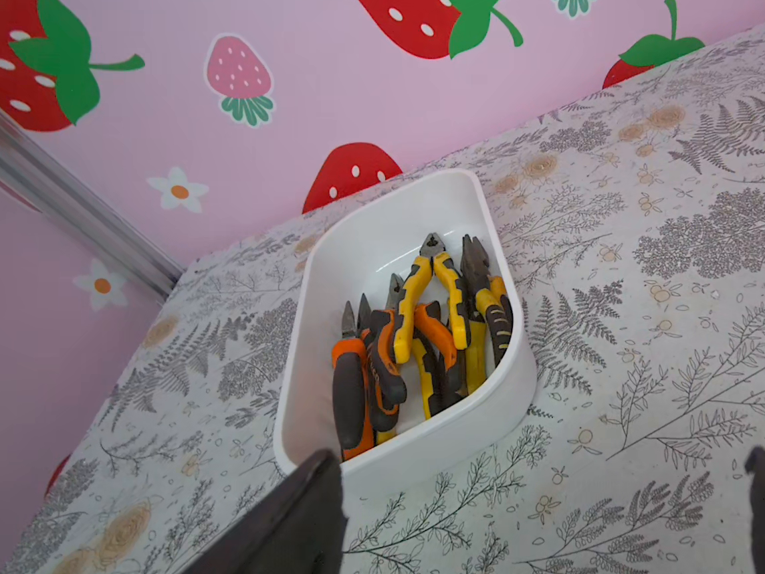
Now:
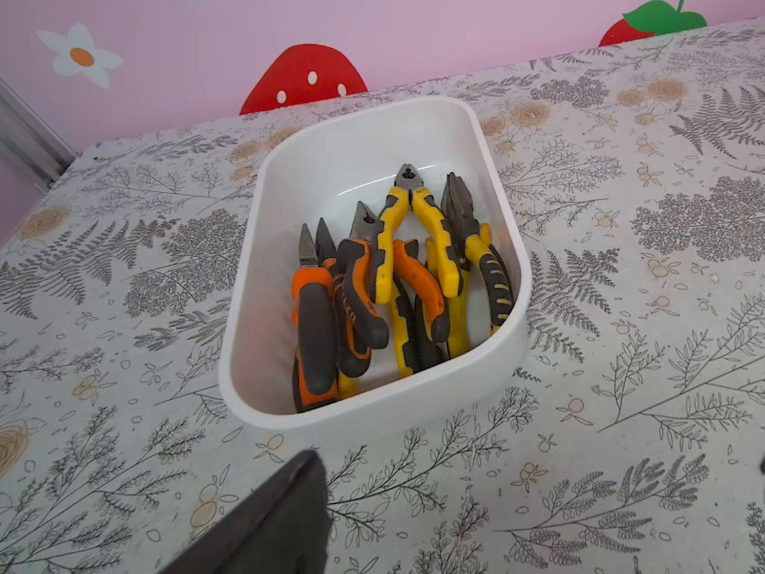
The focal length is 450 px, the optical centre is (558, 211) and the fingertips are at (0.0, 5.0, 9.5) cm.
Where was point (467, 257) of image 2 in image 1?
[478, 310]
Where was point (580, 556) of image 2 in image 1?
out of view
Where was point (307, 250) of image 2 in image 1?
[347, 324]
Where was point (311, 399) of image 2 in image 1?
[344, 454]
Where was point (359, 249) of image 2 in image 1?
[385, 317]
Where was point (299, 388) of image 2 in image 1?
[340, 446]
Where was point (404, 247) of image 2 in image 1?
[425, 309]
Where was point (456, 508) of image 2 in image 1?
[480, 544]
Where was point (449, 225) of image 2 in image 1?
[463, 283]
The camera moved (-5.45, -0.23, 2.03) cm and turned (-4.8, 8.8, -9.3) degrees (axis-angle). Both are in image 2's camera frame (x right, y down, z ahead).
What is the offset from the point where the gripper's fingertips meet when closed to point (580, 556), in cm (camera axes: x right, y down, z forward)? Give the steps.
Match in image 1: out of view, so can't triangulate
Depth ≈ 21.0 cm
Right of the camera ≈ 1.1 cm
Down from the camera ≈ 15.0 cm
Offset = (right, down, depth) - fingertips = (1.1, 15.0, 21.0) - (0.0, 5.0, 9.5) = (1.1, 10.0, 11.5) cm
Between the fingers? no
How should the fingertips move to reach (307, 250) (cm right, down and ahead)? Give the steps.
Match in image 1: (347, 324)
Lens distortion: small
With the camera's turn undone = (347, 324) rotated by (4.8, -8.8, 9.3) degrees = (245, 249)
Disparity in x = 245 - 307 = -62 px
Pixels from centre = 245 - 558 = -313 px
Depth = (focal length × move right - pixels from centre × move ahead) / disparity = (450 × (-5.45) - (-313) × 2.03) / (-62) = (-2452.5 - (-635.39)) / (-62) = -1817.11 / (-62) = 29.3 cm
Right of the camera ≈ -16.3 cm
Down from the camera ≈ 2.3 cm
Offset = (right, down, depth) - fingertips = (-16.3, 2.3, 29.3) - (0.0, 5.0, 9.5) = (-16.3, -2.7, 19.8) cm
Between the fingers? no
